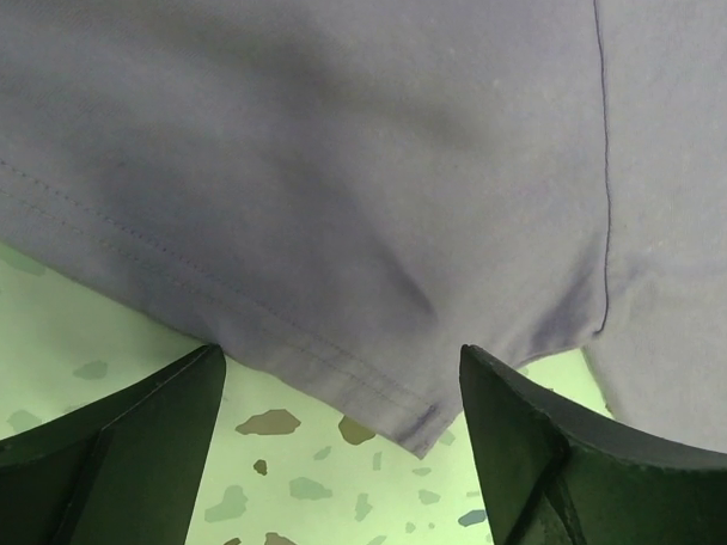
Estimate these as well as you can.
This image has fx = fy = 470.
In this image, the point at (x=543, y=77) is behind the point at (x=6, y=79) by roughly 0.030m.
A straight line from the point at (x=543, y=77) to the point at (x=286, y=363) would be 0.120m long.
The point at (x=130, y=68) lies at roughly 0.109m from the camera.
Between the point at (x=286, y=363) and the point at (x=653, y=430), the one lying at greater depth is the point at (x=653, y=430).
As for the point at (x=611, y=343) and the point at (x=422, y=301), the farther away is the point at (x=611, y=343).
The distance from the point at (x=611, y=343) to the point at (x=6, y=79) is 0.217m.
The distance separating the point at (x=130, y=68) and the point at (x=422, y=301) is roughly 0.108m.
